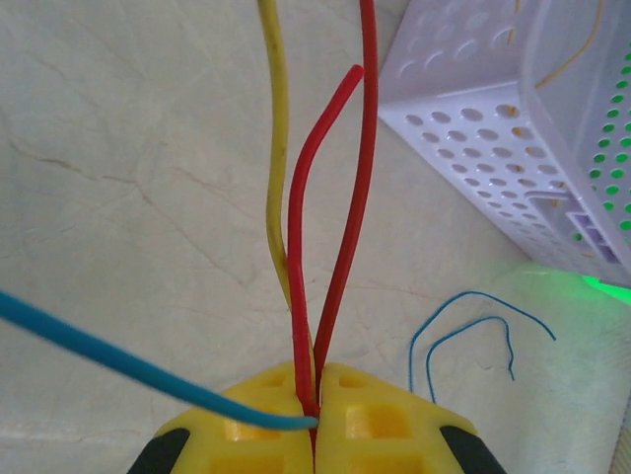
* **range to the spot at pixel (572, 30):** 31 cm
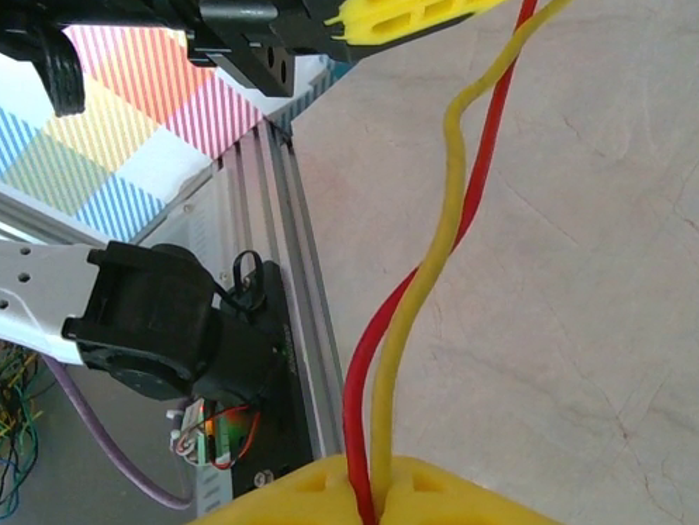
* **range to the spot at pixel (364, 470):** 8 cm
